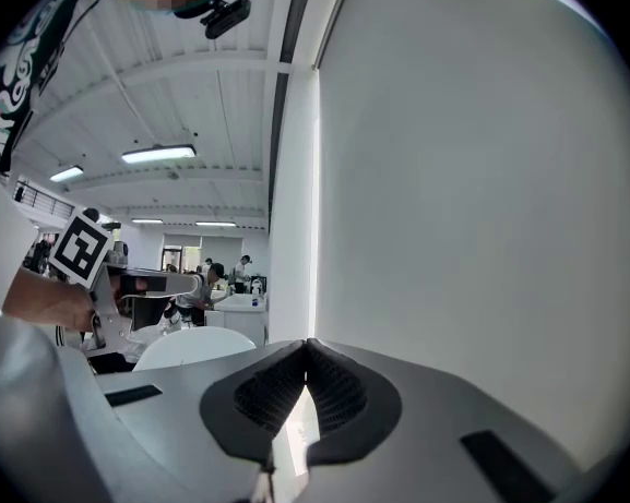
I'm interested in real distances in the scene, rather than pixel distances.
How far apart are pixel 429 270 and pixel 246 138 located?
2968 mm

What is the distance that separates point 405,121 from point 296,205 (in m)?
0.579

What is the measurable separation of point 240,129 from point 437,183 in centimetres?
281.8

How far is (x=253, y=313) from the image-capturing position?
166.4 centimetres

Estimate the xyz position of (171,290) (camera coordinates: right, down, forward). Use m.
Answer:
(-0.203, 0.055, 0.186)

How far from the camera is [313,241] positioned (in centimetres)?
71.1

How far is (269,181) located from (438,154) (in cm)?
345.0

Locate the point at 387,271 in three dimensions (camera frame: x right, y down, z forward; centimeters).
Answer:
(12.5, 3.3, 27.7)

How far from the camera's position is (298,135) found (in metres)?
0.835

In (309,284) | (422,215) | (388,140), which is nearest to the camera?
(422,215)

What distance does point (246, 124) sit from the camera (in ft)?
6.415

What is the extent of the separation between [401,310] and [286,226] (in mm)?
607

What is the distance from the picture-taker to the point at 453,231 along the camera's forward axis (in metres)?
0.165

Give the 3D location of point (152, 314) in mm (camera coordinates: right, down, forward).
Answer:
(-250, 96, 179)

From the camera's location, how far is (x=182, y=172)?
2795 millimetres

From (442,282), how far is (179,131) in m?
3.427

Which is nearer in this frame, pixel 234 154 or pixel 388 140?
pixel 388 140

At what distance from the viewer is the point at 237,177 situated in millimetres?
3049

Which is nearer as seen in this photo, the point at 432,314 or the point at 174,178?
the point at 432,314

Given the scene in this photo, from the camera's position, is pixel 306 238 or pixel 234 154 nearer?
pixel 306 238

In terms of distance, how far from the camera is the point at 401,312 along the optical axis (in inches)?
9.16

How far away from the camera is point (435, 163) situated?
0.186 metres

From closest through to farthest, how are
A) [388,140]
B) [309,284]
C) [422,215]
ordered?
1. [422,215]
2. [388,140]
3. [309,284]
